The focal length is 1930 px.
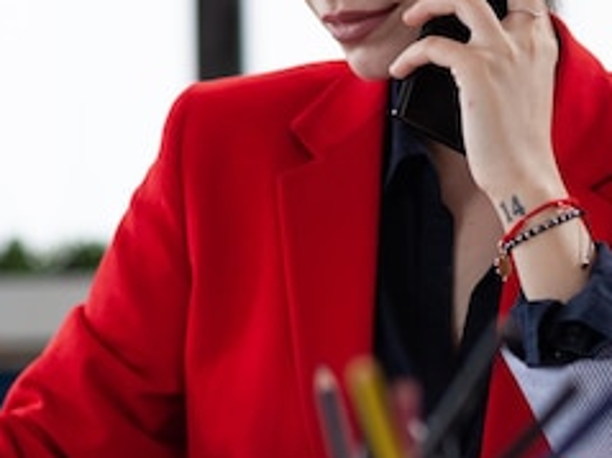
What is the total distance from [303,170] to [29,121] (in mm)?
2977

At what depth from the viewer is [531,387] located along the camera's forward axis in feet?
3.69

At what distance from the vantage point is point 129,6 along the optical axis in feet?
14.5

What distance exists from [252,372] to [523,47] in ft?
1.08

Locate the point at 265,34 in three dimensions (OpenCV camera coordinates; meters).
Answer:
(-0.09, -0.44, 4.38)

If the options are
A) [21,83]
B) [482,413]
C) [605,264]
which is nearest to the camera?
[605,264]

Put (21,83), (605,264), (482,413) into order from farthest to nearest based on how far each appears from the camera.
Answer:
(21,83) → (482,413) → (605,264)

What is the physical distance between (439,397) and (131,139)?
9.94ft

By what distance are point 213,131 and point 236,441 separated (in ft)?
0.87

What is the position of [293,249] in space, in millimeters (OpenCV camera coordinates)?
(-10, 16, 1505)

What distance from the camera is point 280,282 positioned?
4.95 ft

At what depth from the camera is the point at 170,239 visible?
5.11 ft

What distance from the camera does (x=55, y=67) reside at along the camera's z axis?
14.6 feet

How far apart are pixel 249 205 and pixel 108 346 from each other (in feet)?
0.52

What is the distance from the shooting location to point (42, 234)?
14.5 ft

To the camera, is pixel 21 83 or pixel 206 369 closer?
pixel 206 369

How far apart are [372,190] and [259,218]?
0.09 m

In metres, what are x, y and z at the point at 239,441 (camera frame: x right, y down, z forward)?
(-0.05, 0.16, 1.48)

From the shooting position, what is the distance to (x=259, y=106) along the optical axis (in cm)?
161

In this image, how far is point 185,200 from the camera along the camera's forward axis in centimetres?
156

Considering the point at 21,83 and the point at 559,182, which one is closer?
the point at 559,182

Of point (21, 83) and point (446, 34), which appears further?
point (21, 83)

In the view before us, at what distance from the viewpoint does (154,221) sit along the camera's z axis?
1574 mm
